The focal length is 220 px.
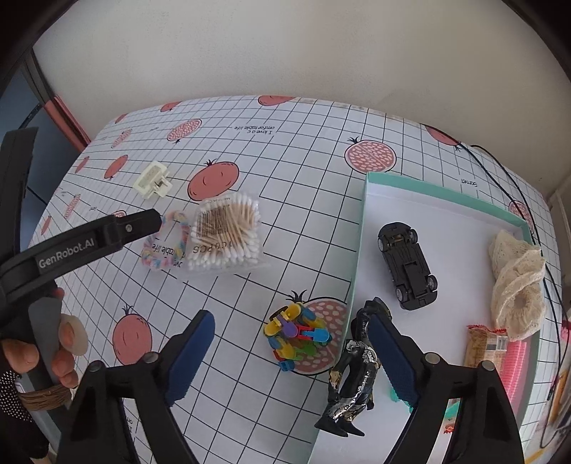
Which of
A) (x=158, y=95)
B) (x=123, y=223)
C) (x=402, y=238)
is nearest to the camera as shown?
(x=123, y=223)

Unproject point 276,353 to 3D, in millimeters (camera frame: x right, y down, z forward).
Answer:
(-10, 78, 156)

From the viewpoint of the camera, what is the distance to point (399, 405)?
0.432ft

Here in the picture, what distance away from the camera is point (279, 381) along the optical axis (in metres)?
0.157

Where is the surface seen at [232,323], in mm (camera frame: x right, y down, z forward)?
(-50, 62, 182)

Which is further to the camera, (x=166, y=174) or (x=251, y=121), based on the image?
(x=251, y=121)

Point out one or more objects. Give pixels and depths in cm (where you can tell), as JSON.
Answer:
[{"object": "scrunchie", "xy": [165, 247], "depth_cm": 22.3}, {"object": "snack bar", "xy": [487, 346]}, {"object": "cream lace cloth", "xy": [517, 285]}, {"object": "black cable", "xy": [492, 178]}, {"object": "black figurine", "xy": [354, 367], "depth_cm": 12.6}, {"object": "upturned black toy car", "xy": [406, 263], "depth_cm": 15.4}]

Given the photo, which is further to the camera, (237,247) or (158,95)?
(158,95)

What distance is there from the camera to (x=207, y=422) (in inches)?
5.68

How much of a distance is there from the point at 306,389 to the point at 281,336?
2.21 inches

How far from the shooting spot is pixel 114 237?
0.081 meters

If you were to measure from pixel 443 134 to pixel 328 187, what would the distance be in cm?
23.4

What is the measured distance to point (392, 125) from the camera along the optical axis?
260 mm

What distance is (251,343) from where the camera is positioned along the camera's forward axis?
6.81 inches

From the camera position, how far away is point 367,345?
13.2cm

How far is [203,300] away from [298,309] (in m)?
0.098

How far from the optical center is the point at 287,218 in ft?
0.711

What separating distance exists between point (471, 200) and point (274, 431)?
0.968 ft
